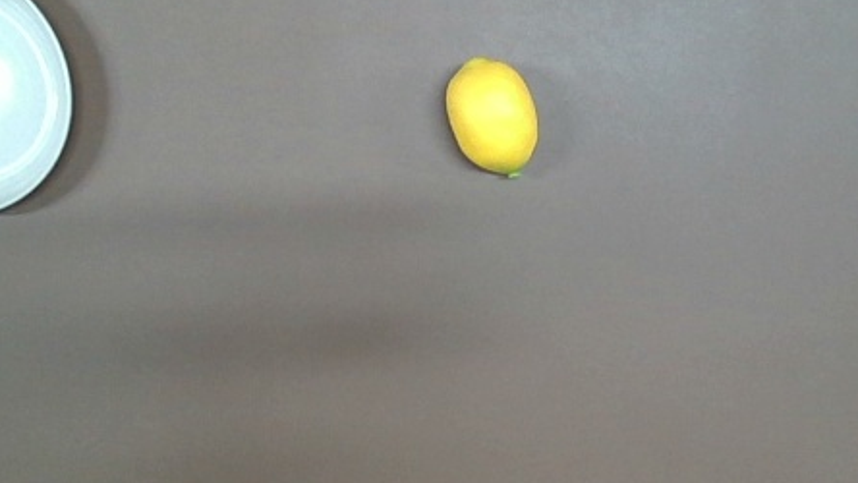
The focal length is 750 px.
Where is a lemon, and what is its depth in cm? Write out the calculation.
Position in the image: (489, 105)
Endpoints: (491, 60), (491, 170)
Apparent size = 170 - 60 = 110 px
True size ≈ 7.9 cm
Depth = focal length · true size / apparent size = 750 · 7.9 / 110 = 53.9 cm
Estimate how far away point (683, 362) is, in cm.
61.8
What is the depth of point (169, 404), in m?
0.632
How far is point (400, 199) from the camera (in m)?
0.597
